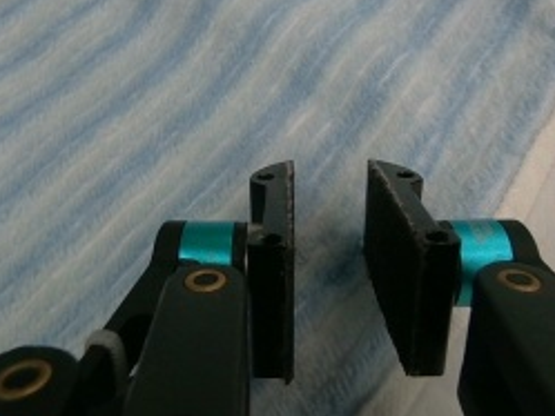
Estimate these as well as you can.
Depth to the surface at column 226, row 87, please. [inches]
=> 5.2 in.
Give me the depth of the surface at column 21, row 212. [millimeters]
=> 119 mm.
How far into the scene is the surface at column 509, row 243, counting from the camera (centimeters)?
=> 7.8 cm.
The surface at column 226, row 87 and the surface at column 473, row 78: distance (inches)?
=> 2.7 in.
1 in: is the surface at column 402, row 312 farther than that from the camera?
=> Yes.
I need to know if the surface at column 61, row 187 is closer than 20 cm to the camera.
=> Yes.
